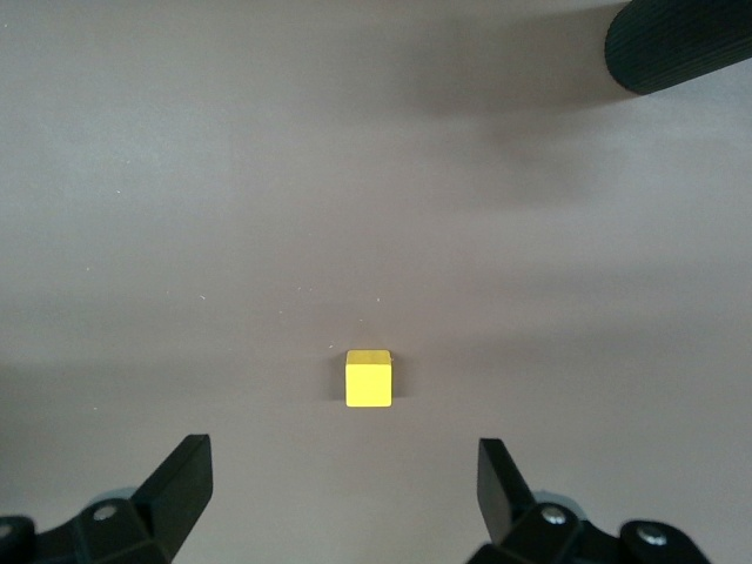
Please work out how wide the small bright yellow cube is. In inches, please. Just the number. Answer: 1.9
